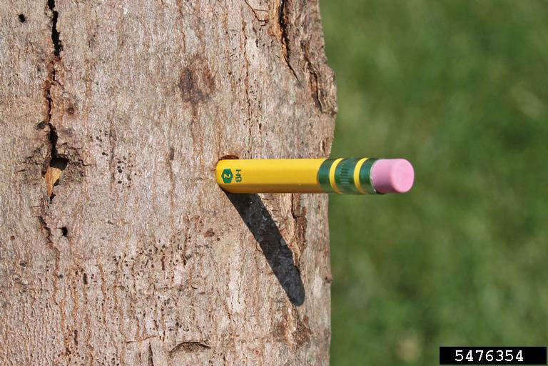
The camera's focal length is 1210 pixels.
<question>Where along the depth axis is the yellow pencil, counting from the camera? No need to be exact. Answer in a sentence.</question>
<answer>It's roughly 27 centimeters from the lens.</answer>
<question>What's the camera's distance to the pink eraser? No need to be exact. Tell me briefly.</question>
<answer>Close to 25 centimeters.</answer>
